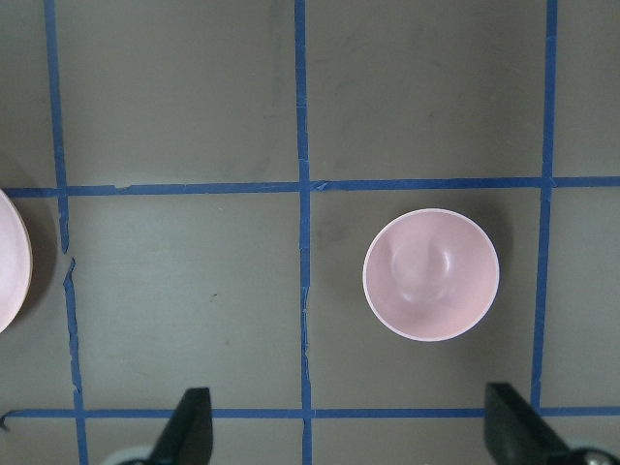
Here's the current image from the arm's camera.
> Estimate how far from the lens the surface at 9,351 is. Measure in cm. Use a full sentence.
In camera coordinates, the surface at 9,351 has a depth of 46.7 cm.
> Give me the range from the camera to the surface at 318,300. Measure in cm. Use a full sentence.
Looking through the camera, the surface at 318,300 is about 45.4 cm away.
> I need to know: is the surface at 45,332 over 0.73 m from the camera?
Nope.
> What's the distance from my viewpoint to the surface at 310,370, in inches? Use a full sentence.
The estimated depth of the surface at 310,370 from the camera is 18.2 in.
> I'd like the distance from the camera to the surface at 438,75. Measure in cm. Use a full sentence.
The z-distance from the camera to the surface at 438,75 is 42.2 cm.
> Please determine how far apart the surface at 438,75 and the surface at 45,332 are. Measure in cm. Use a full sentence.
The surface at 45,332 lies at a distance from the surface at 438,75 of about 47.0 cm.
